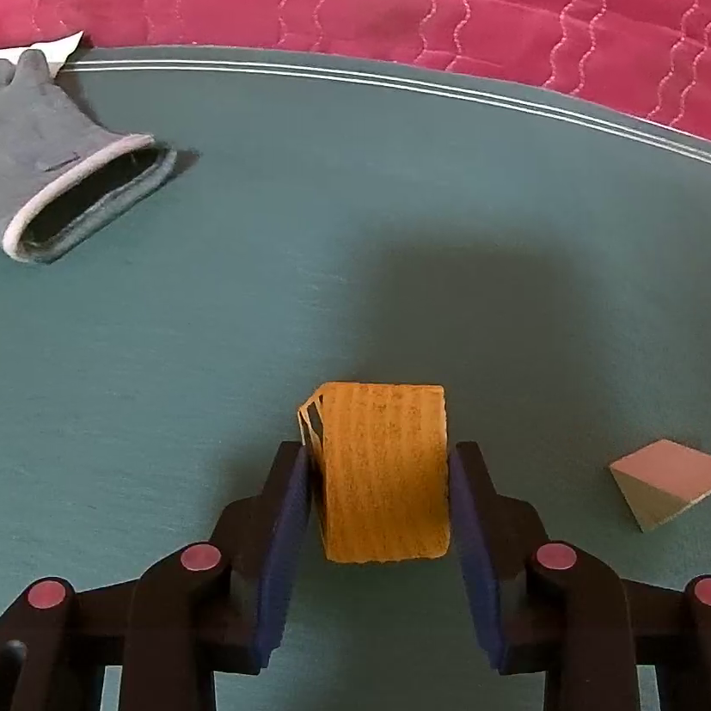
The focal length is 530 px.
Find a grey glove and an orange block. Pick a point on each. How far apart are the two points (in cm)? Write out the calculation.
Grey glove: at (33, 173), depth ≈ 19.4 cm
Orange block: at (377, 441), depth ≈ 11.5 cm
Gap in the image plane ≈ 18.1 cm
Depth gap = 19.4 - 11.5 = 7.9 cm
Distance = √(gap in the image plane² + depth gap²) = √(18.1² + 7.9²) = 19.7 cm
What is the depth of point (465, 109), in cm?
31.0
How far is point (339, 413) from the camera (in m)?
0.12
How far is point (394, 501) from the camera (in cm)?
11.2
